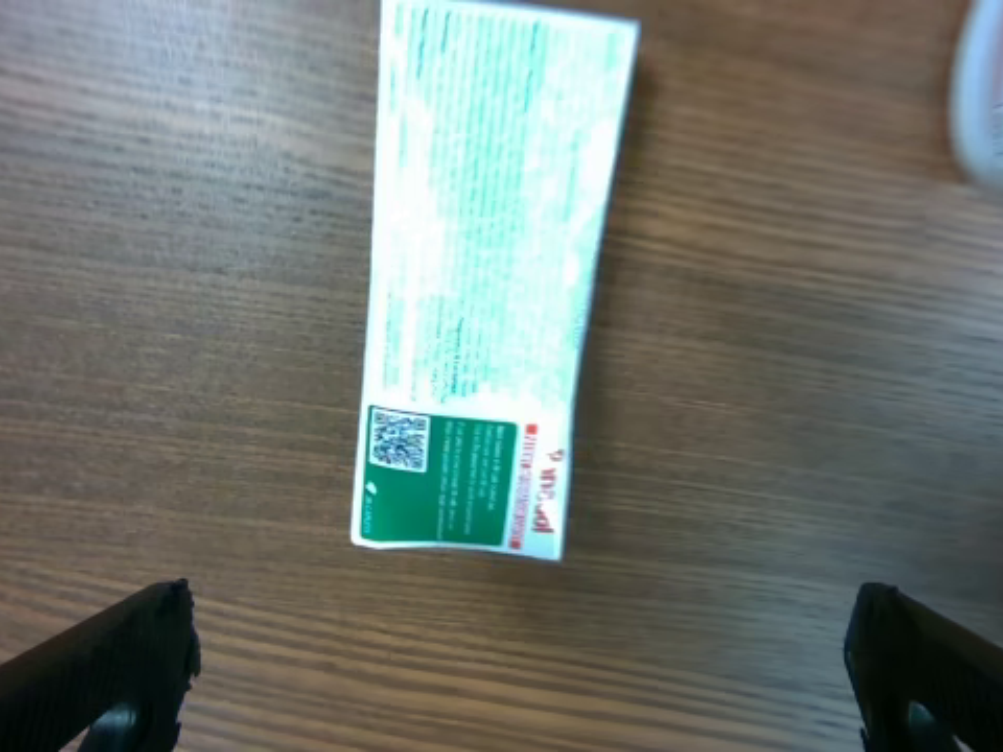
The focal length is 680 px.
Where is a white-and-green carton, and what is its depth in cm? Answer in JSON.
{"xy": [504, 74], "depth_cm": 13.6}
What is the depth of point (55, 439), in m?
0.183
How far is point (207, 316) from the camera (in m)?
0.175
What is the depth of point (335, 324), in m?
0.176
